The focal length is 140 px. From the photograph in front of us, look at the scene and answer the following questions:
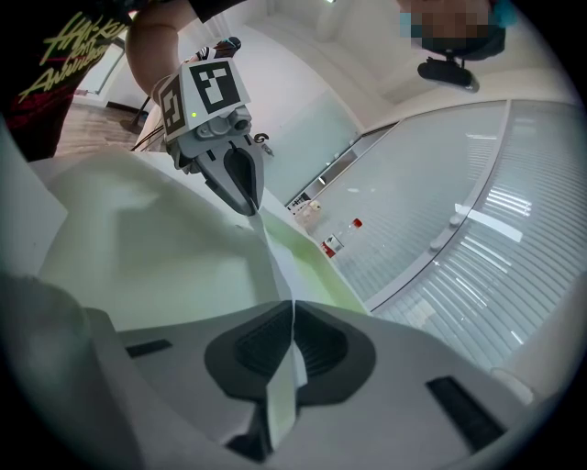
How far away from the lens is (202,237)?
176 millimetres

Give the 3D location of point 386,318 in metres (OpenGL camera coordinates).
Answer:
(0.245, -0.216, -0.292)

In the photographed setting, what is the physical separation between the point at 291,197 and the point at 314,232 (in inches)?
50.36

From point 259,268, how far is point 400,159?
0.976 meters

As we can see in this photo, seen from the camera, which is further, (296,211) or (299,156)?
(299,156)

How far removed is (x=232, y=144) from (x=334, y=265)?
1.175 ft

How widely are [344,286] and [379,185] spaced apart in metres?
0.643

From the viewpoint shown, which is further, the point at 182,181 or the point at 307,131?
the point at 307,131

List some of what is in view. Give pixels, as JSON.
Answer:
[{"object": "paper", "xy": [274, 261]}]

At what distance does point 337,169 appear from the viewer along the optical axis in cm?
193.5

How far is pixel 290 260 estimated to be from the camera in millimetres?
328

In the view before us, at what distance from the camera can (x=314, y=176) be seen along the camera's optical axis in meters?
1.945

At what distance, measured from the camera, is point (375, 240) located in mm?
495

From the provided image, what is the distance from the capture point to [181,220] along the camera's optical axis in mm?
162

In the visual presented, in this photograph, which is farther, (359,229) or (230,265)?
(359,229)

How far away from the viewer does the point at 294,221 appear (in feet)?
2.657

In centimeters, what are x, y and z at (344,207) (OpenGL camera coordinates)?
(31.4, 16.6, -80.8)

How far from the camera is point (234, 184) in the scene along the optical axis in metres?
0.167
